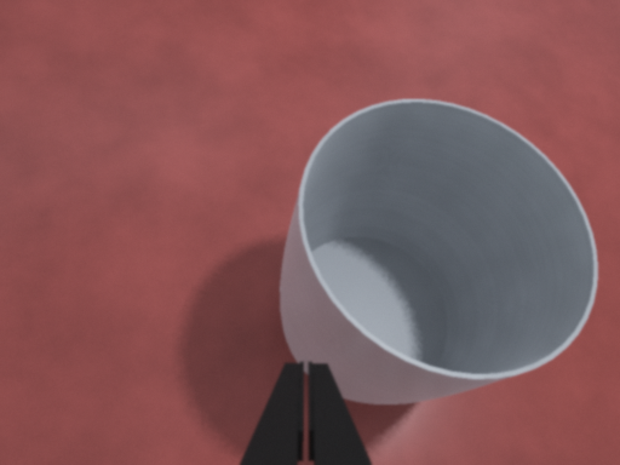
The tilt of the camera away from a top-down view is 29°.
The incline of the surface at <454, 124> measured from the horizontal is 90°.
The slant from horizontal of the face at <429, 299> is 0°.
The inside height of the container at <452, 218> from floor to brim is 106 mm.
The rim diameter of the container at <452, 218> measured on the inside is 103 mm.
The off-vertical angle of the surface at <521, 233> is 1°.
